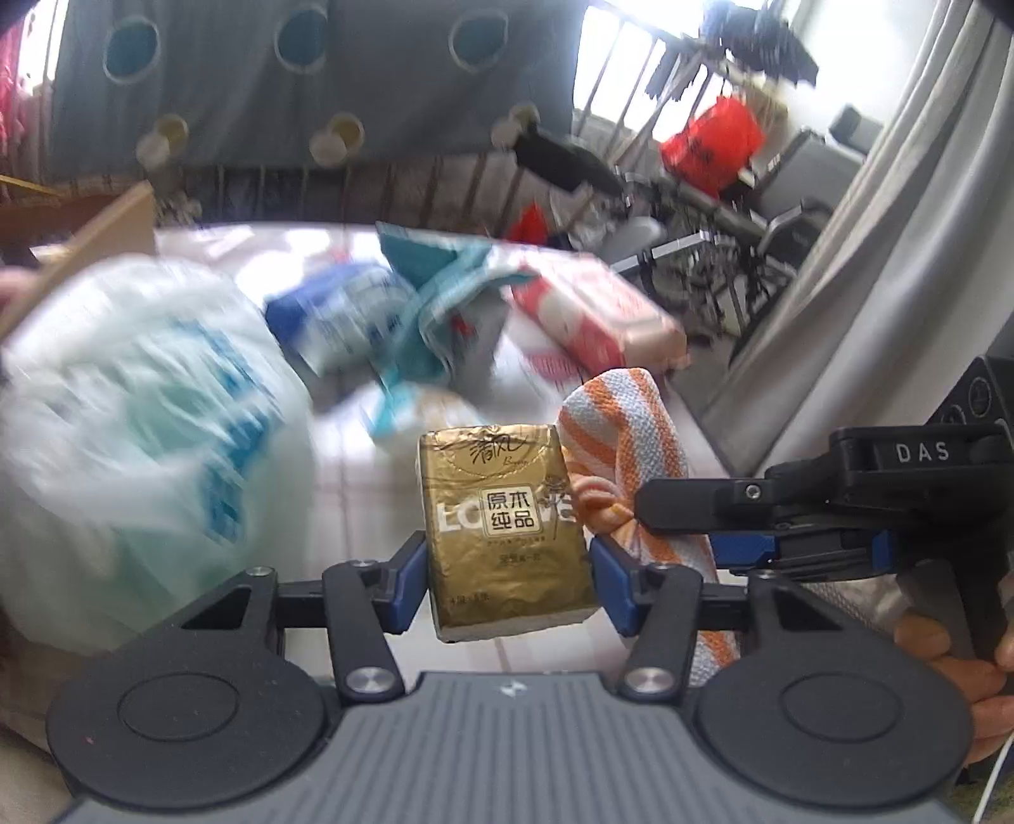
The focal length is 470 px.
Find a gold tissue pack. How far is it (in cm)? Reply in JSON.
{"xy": [508, 556], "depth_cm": 12.5}
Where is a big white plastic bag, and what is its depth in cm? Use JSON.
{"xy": [156, 453], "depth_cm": 12.0}
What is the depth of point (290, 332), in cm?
31.8
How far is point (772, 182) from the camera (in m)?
1.281
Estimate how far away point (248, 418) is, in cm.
15.1
